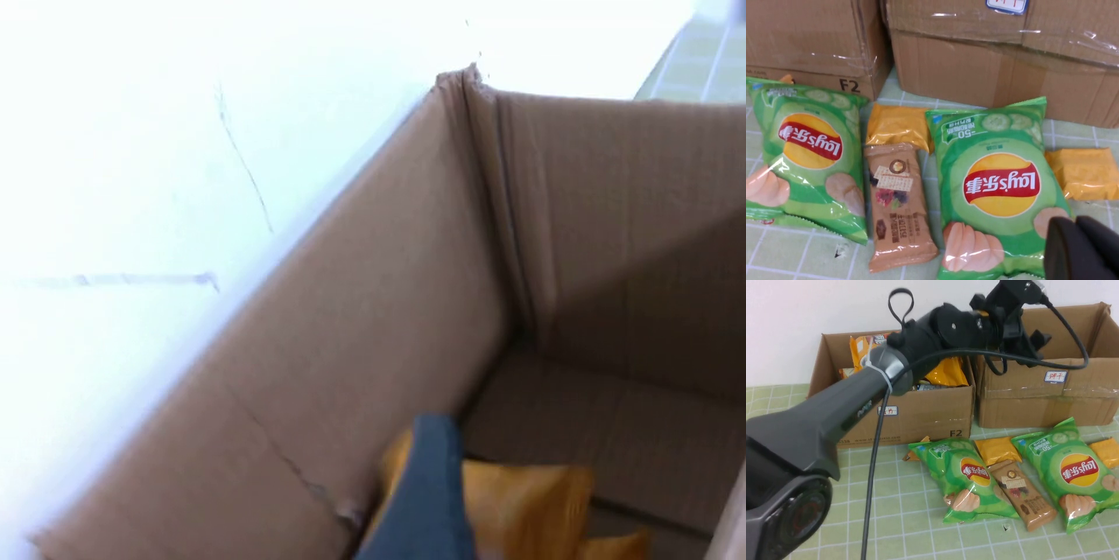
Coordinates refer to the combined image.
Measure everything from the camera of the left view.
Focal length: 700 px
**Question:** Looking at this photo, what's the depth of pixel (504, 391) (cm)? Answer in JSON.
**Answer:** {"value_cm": 47.5}

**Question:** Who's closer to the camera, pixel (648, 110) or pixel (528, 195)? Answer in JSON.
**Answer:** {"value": "pixel (648, 110)"}

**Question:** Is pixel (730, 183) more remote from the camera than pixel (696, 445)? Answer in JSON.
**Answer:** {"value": false}

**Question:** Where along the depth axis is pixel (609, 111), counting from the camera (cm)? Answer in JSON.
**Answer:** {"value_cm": 33.2}

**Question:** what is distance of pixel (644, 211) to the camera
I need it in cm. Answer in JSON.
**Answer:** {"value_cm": 36.0}

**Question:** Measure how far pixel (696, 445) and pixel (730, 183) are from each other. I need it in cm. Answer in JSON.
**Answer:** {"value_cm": 16.6}

